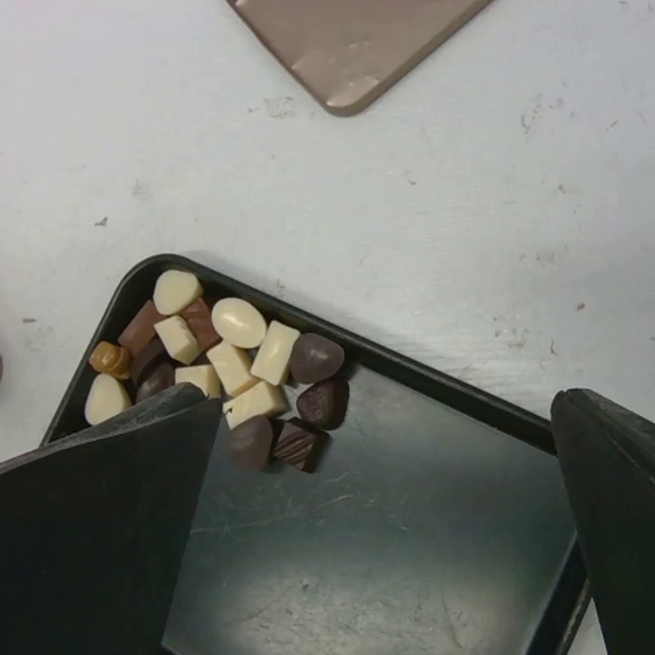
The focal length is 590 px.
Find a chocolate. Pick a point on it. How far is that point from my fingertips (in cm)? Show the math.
Where the fingertips would meet: pixel (380, 399), depth: about 14.9 cm
Chocolate: pixel (318, 355), depth: about 35.7 cm
Ahead = object depth - fingertip depth = 35.7 - 14.9 = 20.8 cm
Right of the fingertips: about -4.1 cm
Down from the fingertips: about -0.1 cm
Total distance = sqrt(ahead^2 + right^2 + down^2) = sqrt(20.8^2 + (-4.1)^2 + (-0.1)^2) = 21.2 cm
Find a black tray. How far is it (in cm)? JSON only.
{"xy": [395, 553], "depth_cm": 34.1}
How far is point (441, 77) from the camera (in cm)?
39.2
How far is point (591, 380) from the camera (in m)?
0.333
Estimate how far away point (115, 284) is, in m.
0.428
